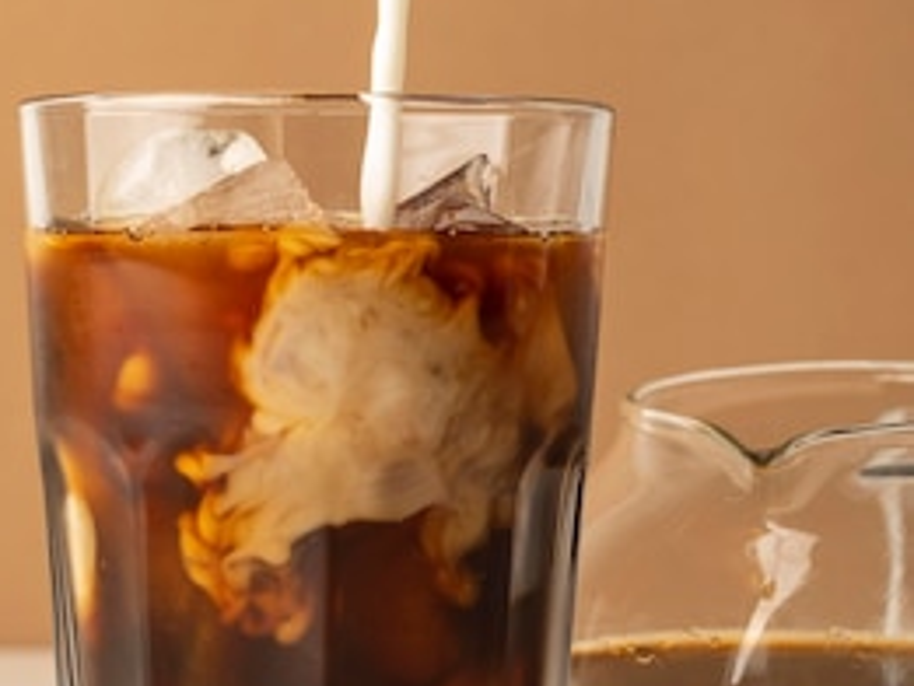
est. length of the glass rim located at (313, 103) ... 87 millimeters
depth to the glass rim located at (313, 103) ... 684 millimeters
